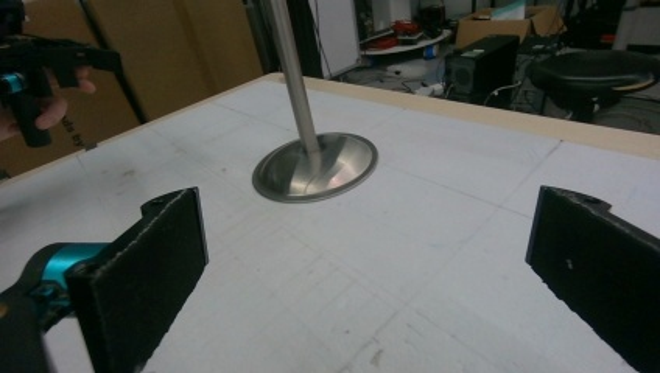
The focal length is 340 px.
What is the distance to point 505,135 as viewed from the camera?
0.364 metres

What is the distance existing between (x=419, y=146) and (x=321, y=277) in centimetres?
20.3

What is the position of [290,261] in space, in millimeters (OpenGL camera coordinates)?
(-31, -60, -268)

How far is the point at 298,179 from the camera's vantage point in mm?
361

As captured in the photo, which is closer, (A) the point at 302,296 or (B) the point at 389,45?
(A) the point at 302,296

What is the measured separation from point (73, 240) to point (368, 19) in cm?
324.2

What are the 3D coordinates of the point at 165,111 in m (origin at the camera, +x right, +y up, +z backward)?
(-0.888, 0.408, -1.830)

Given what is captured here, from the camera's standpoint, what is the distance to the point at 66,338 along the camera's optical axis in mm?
248

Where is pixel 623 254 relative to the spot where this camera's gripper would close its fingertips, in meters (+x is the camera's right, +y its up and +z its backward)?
(0.049, -0.007, 0.047)

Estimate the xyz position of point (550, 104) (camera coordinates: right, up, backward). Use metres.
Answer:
(1.059, 0.390, -1.612)

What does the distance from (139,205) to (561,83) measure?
1.096m

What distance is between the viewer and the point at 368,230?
282 millimetres

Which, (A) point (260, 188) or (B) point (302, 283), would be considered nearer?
(B) point (302, 283)

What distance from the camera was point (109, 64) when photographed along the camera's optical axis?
0.381 metres

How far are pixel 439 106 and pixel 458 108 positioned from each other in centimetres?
2.5

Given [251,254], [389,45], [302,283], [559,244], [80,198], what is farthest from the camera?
[389,45]

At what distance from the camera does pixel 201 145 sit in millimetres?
507

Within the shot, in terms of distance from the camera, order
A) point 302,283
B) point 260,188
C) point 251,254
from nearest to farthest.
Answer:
1. point 302,283
2. point 251,254
3. point 260,188

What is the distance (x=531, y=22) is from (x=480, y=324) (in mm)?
2600

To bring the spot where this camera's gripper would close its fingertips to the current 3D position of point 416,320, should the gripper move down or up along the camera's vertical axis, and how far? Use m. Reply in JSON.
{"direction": "down", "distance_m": 0.076}

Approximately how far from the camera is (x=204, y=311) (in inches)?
9.59

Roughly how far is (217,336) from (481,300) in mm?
172

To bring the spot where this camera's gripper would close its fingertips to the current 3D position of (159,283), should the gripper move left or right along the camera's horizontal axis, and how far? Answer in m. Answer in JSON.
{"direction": "left", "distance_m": 0.043}

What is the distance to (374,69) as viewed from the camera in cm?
294.9

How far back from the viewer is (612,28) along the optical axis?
2.290 meters

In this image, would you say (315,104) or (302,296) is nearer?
(302,296)

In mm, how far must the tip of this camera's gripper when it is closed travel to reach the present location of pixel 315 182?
238
